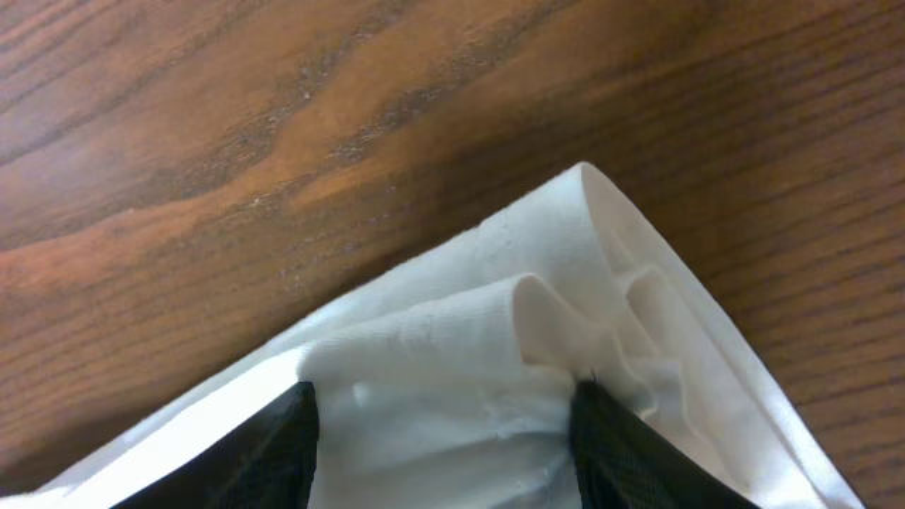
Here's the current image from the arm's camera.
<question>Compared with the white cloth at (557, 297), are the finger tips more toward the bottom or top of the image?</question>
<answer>The finger tips are nearer the bottom of the image than the white cloth at (557, 297).</answer>
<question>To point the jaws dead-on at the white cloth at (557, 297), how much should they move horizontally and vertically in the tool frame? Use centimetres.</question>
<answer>Shift 2.2 cm to the right and 2.6 cm up.</answer>
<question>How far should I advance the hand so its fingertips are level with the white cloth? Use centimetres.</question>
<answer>About 0.6 cm along the axis.</answer>
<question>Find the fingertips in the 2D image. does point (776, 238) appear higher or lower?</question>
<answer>In the 2D image, point (776, 238) appears higher than the fingertips.</answer>
